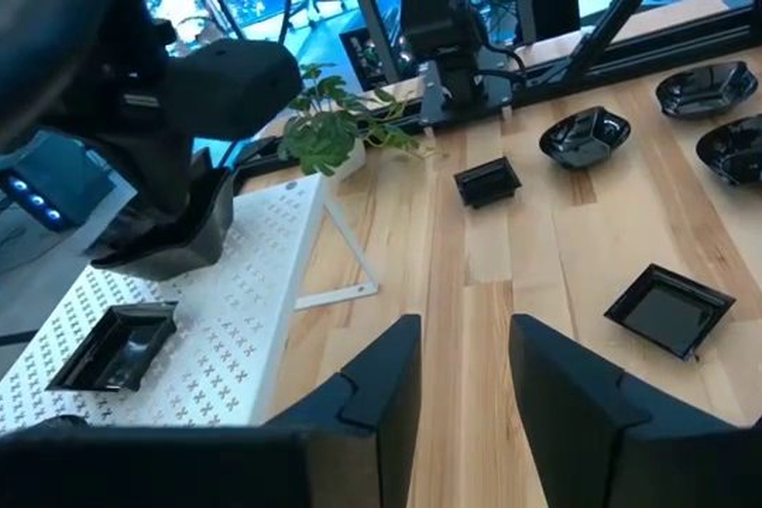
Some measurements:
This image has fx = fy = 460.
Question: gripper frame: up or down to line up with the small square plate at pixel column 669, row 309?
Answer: Down.

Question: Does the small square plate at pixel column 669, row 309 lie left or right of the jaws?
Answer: Right.

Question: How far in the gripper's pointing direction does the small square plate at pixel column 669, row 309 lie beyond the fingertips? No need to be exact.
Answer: ~0.20 m.

